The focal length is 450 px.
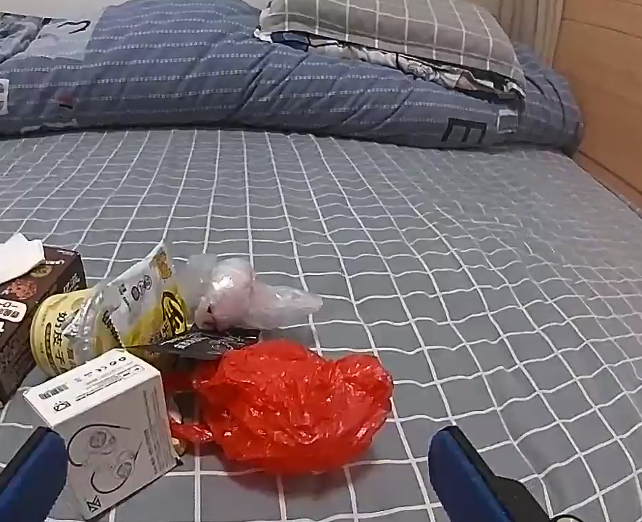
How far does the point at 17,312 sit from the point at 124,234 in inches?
8.86

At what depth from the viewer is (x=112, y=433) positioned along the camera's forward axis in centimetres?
20.0

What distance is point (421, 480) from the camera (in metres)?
0.266

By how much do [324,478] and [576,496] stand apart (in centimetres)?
19.1

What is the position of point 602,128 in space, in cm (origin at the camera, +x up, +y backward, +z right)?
(38.9, -104.9, 80.7)

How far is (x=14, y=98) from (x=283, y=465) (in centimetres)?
96.0

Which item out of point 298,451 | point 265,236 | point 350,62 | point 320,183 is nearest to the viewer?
point 298,451

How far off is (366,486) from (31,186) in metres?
0.662

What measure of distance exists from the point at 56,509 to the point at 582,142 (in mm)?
1420

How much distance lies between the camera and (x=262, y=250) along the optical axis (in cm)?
49.1

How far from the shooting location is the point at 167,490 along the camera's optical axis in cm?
22.6

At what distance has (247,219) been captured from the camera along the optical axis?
564 mm

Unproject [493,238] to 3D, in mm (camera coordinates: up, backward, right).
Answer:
(36, -601, 245)

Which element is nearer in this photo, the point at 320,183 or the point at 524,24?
the point at 320,183

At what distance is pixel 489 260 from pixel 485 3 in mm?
1103

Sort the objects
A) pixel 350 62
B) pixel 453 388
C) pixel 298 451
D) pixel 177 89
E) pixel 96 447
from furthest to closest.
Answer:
pixel 350 62
pixel 177 89
pixel 453 388
pixel 298 451
pixel 96 447

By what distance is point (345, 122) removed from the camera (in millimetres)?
948

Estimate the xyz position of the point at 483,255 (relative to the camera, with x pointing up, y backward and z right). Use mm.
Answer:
(11, -547, 208)

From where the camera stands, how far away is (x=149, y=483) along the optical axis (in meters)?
0.226

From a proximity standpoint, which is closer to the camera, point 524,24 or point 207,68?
point 207,68

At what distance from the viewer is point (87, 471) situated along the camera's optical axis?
18.8cm

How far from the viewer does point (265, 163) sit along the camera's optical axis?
0.772 metres

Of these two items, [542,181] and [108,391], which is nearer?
[108,391]
